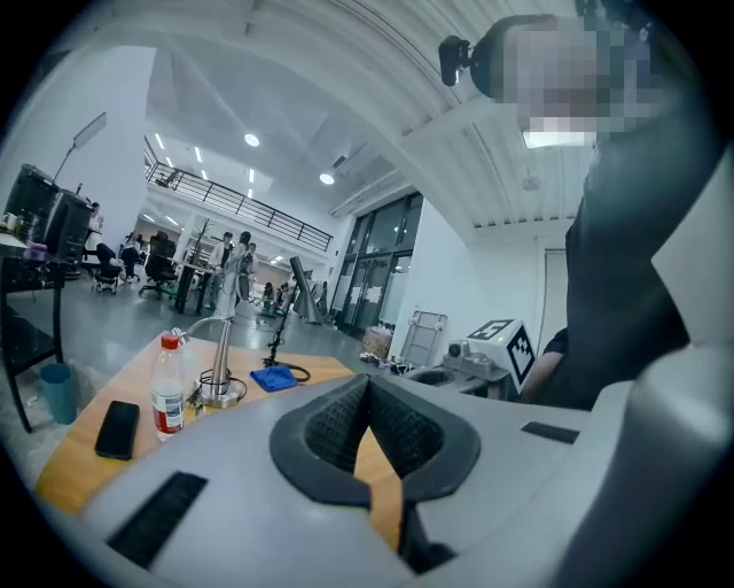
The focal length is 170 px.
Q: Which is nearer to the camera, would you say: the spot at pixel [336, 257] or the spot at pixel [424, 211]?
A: The spot at pixel [424, 211].
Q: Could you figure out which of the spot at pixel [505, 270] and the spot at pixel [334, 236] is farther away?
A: The spot at pixel [334, 236].
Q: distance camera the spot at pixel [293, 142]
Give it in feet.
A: 10.4 ft.
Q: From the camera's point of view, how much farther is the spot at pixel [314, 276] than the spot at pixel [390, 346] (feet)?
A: 8.8 ft.
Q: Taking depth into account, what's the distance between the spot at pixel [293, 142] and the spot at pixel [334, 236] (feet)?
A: 10.3 ft.
